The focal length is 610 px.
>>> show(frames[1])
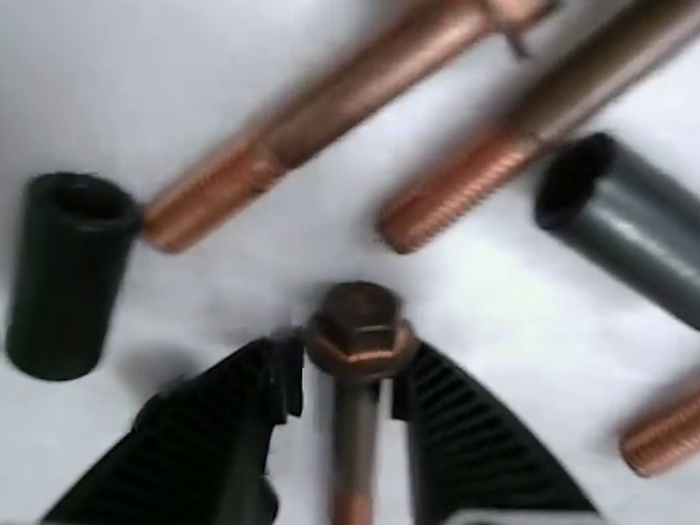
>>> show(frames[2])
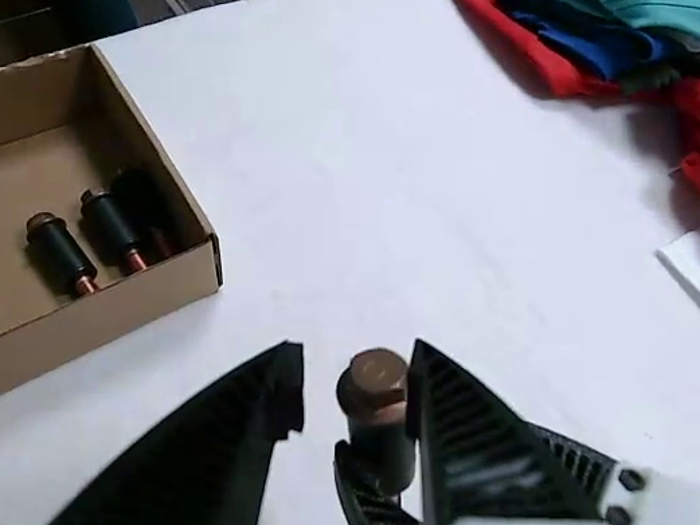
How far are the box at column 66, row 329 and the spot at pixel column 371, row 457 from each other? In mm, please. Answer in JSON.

{"value_mm": 179}

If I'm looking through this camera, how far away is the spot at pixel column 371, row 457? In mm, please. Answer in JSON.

{"value_mm": 153}

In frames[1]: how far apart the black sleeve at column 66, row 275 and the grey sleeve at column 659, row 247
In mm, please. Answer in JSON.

{"value_mm": 84}

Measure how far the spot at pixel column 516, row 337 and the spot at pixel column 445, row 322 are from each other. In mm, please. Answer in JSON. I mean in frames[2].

{"value_mm": 39}

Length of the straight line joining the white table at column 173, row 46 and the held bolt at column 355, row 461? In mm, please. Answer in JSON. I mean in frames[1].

{"value_mm": 80}

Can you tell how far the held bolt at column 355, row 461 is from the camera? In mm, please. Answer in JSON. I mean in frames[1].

{"value_mm": 117}

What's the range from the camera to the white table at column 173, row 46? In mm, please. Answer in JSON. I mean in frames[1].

{"value_mm": 88}

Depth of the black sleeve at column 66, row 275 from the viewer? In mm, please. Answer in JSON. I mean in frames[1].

{"value_mm": 92}

